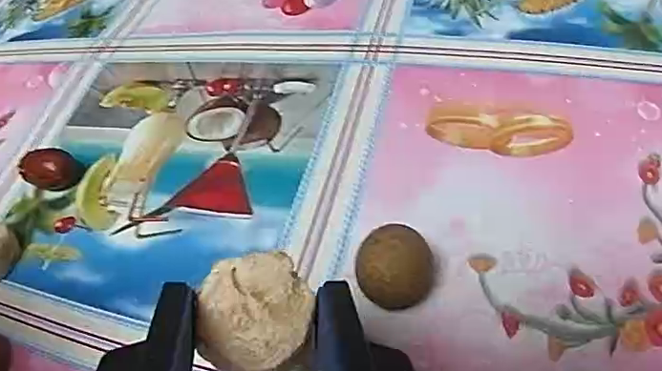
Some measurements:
Question: How far into the scene is the dark fruit seen at (47, 168), counting from the camera?
(A) 108 millimetres
(B) 26 millimetres
(C) 53 millimetres
(D) 222 millimetres
Answer: (D) 222 millimetres

Question: How wide is the tan round fruit seen at (392, 263) from the gripper's point of view?
(A) 34 millimetres
(B) 21 millimetres
Answer: (B) 21 millimetres

